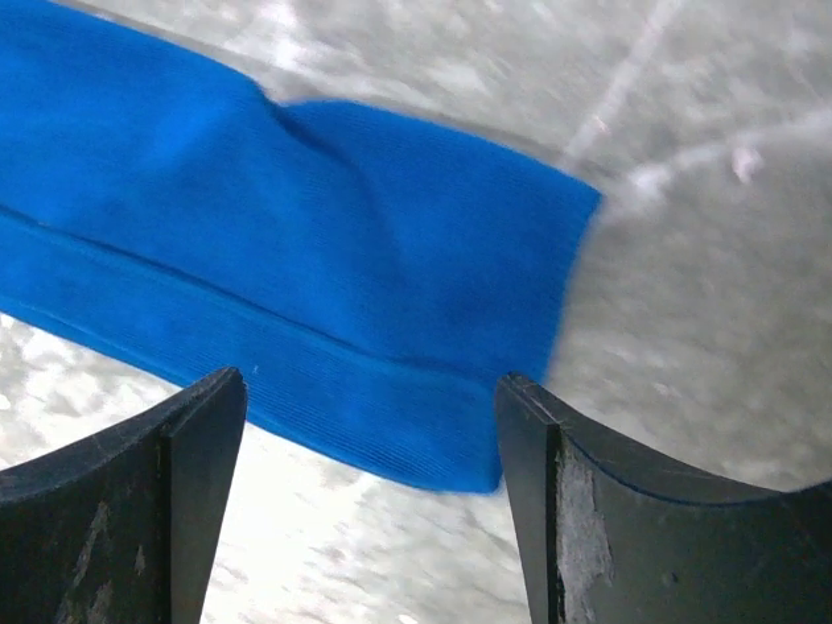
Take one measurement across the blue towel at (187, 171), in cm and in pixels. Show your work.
Real span ~ 12.4 cm
Edges: (127, 362), (221, 65)
Span in pixels = sqrt((221 - 127)**2 + (362 - 65)**2) = 312 px
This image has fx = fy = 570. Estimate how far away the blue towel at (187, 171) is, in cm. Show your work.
Depth = focal length * real span / span in pixels = 570 * 12.4 / 312 = 22.7 cm
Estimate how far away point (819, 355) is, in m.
0.188
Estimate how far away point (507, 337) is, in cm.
20.3
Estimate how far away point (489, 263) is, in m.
0.205
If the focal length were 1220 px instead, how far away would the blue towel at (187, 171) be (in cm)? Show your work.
Depth = focal length * real span / span in pixels = 1220 * 12.4 / 312 = 48.5 cm
